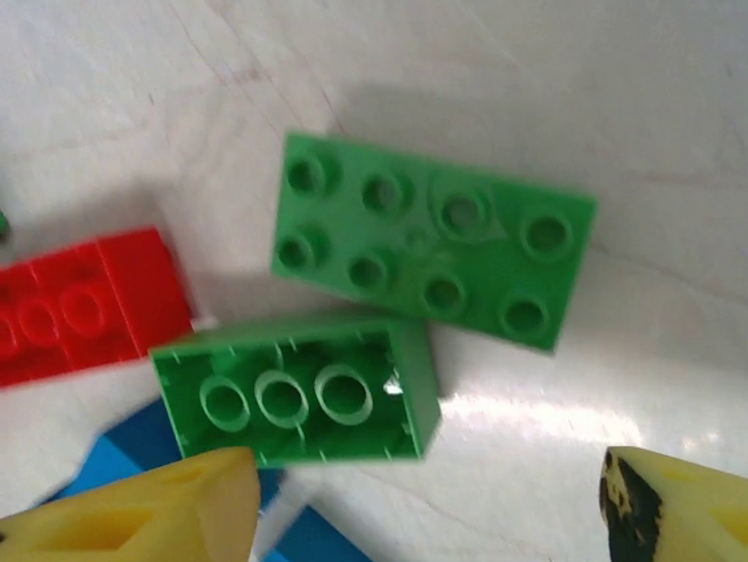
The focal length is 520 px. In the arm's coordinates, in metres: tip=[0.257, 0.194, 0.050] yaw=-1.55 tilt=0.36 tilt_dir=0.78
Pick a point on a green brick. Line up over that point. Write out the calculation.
Green brick: at (409, 235)
Going straight down, the gripper lands at: (466, 386)
Gap right in the image ~ -0.007 m
Gap up in the image ~ 0.040 m
Image right, in the arm's axes = (cos(yaw), sin(yaw)) = (cos(-1.55), sin(-1.55)) = (0.021, -1.000)
Image up, in the arm's axes = (-sin(yaw), cos(yaw)) = (1.000, 0.021)
Move = gap right * image right + gap up * image up = -0.007 * (0.021, -1.000) + 0.040 * (1.000, 0.021) = (0.040, 0.008) m
Goal = tip + move = (0.257, 0.194) + (0.040, 0.008) = (0.297, 0.202) m
Distance to move = sqrt(0.040**2 + 0.008**2) = 0.041 m
Lined up to begin with (within 0.02 m)? 0.041 >= 0.02, so no
